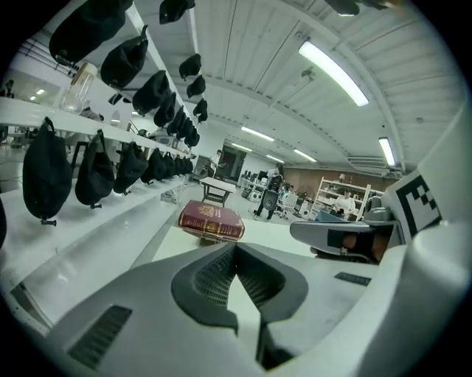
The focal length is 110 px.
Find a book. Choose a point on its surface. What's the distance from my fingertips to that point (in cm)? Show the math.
Where the fingertips would meet: pixel (242, 239), depth ≈ 11.0 cm
Book: pixel (212, 219), depth ≈ 36.1 cm
Forward = object depth - fingertip depth = 36.1 - 11.0 = 25.1 cm
Right of the fingertips ≈ -8.4 cm
Down from the fingertips ≈ 5.1 cm
Total distance = √(forward² + right² + down²) = √(25.1² + (-8.4)² + 5.1²) = 27.0 cm
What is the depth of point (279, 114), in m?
2.624
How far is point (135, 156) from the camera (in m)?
0.408
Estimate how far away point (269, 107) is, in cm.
218.5
